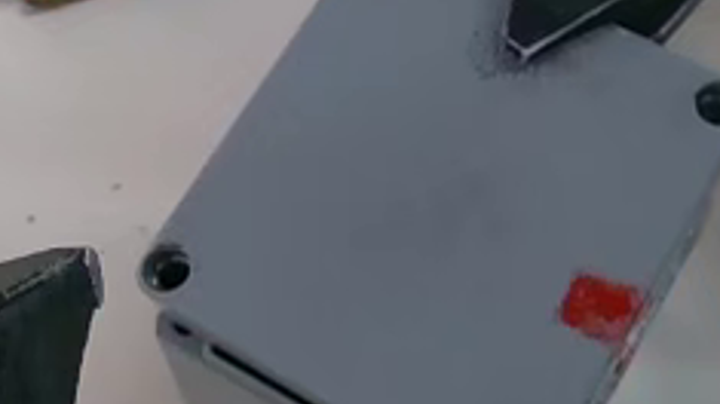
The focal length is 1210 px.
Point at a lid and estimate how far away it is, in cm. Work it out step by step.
Location: (430, 182)
Edge pixels: (246, 106), (645, 322)
Size in pixels = sqrt((645 - 246)**2 + (322 - 106)**2) = 454 px
Real size ~ 7.1 cm
Distance = focal length * real size / size in pixels = 1210 * 7.1 / 454 = 18.9 cm
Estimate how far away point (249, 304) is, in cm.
18.0
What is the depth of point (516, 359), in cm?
17.5
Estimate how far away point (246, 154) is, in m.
0.191
